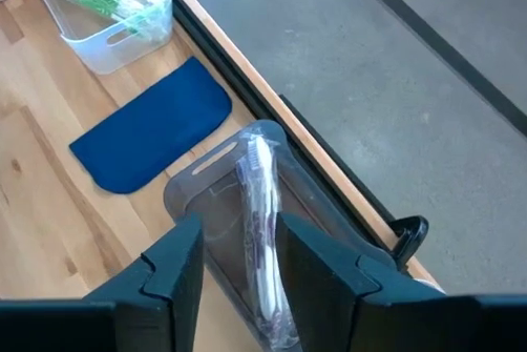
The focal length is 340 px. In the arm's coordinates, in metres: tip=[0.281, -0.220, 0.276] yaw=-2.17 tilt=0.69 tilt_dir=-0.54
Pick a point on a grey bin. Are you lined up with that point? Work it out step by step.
Grey bin: at (222, 219)
Where the gripper would land if it went straight down: (238, 271)
Offset right in the image ≈ -0.016 m
Offset up in the image ≈ 0.058 m
Image right, in the arm's axes = (cos(yaw), sin(yaw)) = (cos(-2.17), sin(-2.17)) = (-0.564, -0.826)
Image up, in the arm's axes = (-sin(yaw), cos(yaw)) = (0.826, -0.564)
Move = offset right × image right + offset up × image up = -0.016 × (-0.564, -0.826) + 0.058 × (0.826, -0.564) = (0.057, -0.019) m
Target = tip + move = (0.281, -0.220) + (0.057, -0.019) = (0.338, -0.239) m
Distance to move = √(0.057² + (-0.019)²) = 0.060 m
Lined up (within 0.02 m)? 0.060 ≥ 0.02, so no
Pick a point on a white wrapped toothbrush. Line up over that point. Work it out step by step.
White wrapped toothbrush: at (260, 222)
Where the gripper would land if it went straight down: (238, 271)
Offset right in the image ≈ 0.023 m
Offset up in the image ≈ 0.045 m
Image right, in the arm's axes = (cos(yaw), sin(yaw)) = (cos(-2.17), sin(-2.17)) = (-0.564, -0.826)
Image up, in the arm's axes = (-sin(yaw), cos(yaw)) = (0.826, -0.564)
Move = offset right × image right + offset up × image up = 0.023 × (-0.564, -0.826) + 0.045 × (0.826, -0.564) = (0.024, -0.044) m
Target = tip + move = (0.281, -0.220) + (0.024, -0.044) = (0.305, -0.264) m
Distance to move = √(0.024² + (-0.044)²) = 0.050 m
Lined up to begin with (within 0.02 m)? 0.050 ≥ 0.02, so no
